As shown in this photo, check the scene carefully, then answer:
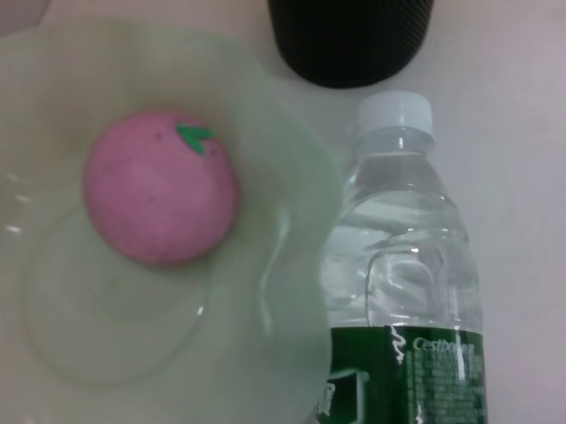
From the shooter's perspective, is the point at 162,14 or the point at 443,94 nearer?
the point at 443,94

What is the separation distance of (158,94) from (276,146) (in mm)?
63

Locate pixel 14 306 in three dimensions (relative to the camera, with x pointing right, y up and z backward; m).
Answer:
(-0.123, -0.044, -0.256)

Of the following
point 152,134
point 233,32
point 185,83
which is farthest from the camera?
point 233,32

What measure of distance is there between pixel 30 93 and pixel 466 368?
0.706 ft

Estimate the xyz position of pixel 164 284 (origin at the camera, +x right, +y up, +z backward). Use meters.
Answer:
(-0.052, -0.033, -0.253)

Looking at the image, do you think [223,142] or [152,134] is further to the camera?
[223,142]

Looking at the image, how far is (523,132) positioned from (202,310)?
171 millimetres

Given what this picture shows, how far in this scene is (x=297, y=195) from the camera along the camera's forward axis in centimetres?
22.6

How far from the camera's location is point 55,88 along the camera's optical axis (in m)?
0.250

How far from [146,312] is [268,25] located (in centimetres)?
16.4

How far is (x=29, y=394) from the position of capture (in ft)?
0.800

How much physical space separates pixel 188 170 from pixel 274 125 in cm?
4.2

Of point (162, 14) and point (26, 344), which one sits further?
point (162, 14)

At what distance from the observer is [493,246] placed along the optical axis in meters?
0.241

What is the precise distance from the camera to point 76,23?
0.237m

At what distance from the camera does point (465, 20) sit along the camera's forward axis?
27.8 cm

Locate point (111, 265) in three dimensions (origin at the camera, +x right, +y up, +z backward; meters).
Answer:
(-0.079, -0.025, -0.259)

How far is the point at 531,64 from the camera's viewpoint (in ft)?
0.870

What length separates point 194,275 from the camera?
0.252 metres

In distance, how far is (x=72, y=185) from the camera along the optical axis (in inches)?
10.69

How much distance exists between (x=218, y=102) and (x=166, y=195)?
57 mm

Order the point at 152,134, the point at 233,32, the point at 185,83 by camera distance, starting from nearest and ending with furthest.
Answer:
the point at 152,134 → the point at 185,83 → the point at 233,32
